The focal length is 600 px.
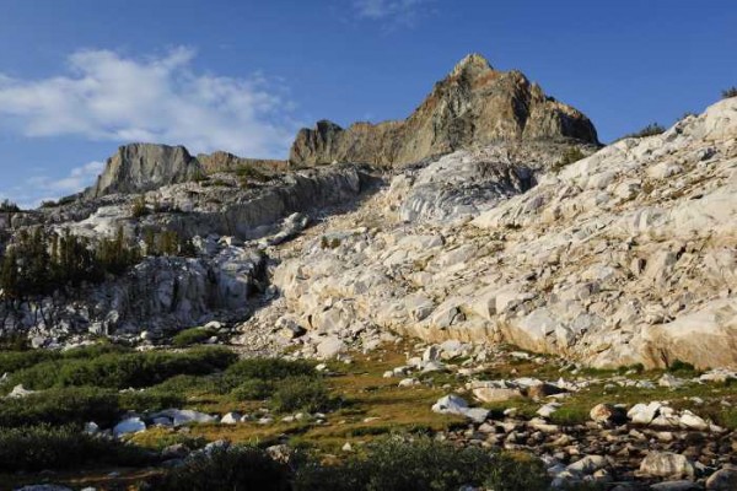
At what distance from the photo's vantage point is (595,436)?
12.1 m

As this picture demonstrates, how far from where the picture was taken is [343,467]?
895 cm

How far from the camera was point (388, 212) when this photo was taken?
6003 cm

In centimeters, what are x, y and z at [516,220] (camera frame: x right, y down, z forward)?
(880, -150, 3584)

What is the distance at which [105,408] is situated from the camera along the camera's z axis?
676 inches

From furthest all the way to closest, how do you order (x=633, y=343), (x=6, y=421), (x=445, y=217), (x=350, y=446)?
1. (x=445, y=217)
2. (x=633, y=343)
3. (x=6, y=421)
4. (x=350, y=446)

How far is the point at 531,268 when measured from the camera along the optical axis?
28.0 m

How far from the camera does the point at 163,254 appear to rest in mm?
54656

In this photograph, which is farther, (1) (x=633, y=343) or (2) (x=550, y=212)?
(2) (x=550, y=212)

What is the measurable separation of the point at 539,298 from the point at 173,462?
17420mm

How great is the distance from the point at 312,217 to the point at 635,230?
156ft

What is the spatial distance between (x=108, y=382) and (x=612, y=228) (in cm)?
2277

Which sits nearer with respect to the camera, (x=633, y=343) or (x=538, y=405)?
(x=538, y=405)

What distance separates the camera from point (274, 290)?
51.6 m

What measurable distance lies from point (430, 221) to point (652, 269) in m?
27.8

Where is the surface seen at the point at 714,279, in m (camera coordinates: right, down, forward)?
(11.59, 1.13, 20.22)

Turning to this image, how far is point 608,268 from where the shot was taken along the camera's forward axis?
24.0 meters

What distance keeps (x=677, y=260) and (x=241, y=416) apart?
16.3 metres

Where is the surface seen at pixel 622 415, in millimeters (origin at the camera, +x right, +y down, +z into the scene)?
(5650, 3790, 13438)

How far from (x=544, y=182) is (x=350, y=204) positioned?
38103 millimetres

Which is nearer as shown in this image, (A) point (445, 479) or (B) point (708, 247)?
(A) point (445, 479)

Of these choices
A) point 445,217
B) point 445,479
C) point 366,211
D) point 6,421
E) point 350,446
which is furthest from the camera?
point 366,211

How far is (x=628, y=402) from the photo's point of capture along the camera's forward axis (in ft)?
48.1
